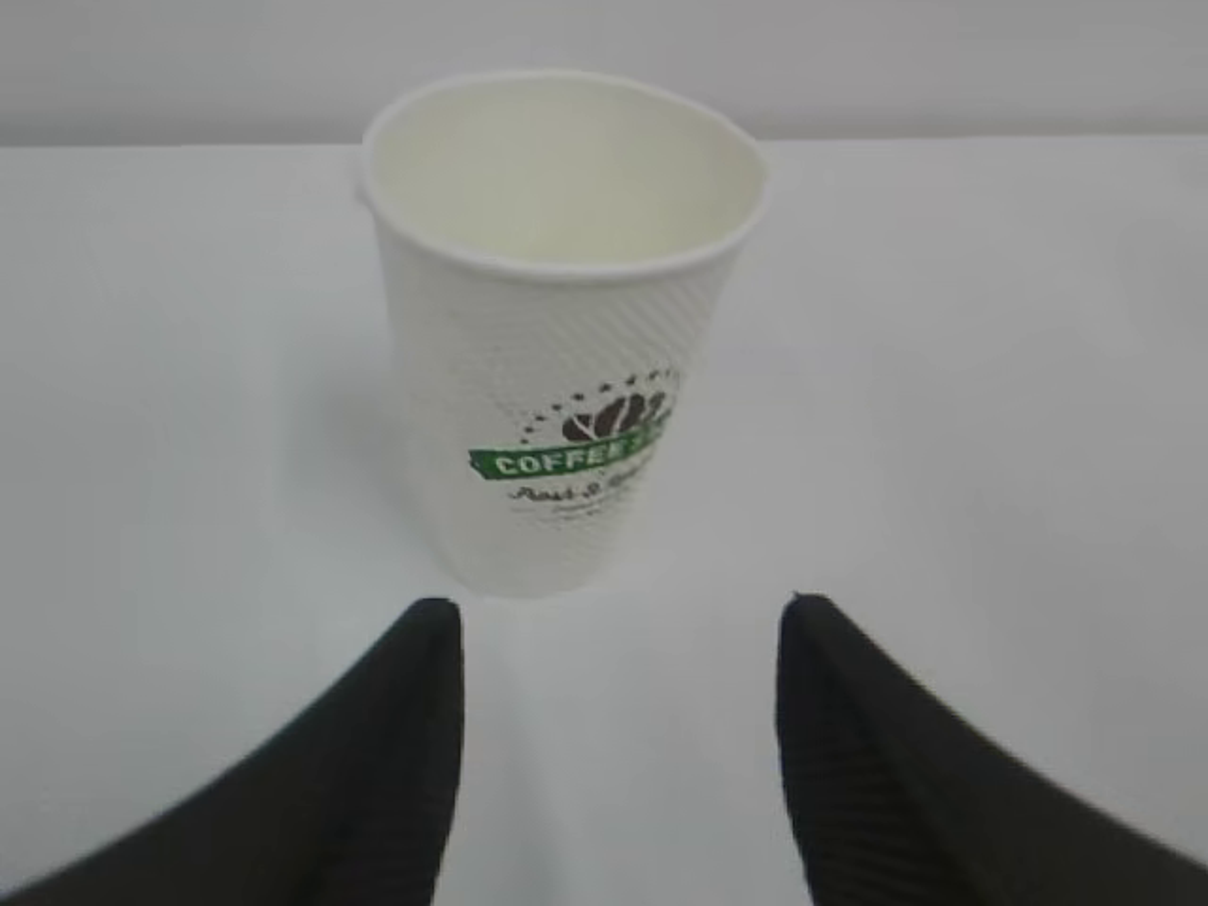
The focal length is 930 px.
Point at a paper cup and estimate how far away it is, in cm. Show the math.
Location: (563, 216)
Endpoints: (419, 503), (605, 76)
Size in the image = sqrt((605 - 419)**2 + (503 - 76)**2) = 466 px
Actual size ~ 11.6 cm
Depth = focal length * actual size / size in the image = 930 * 11.6 / 466 = 23.2 cm
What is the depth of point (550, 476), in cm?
20.8
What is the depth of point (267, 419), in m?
0.29
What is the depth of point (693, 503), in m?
0.28
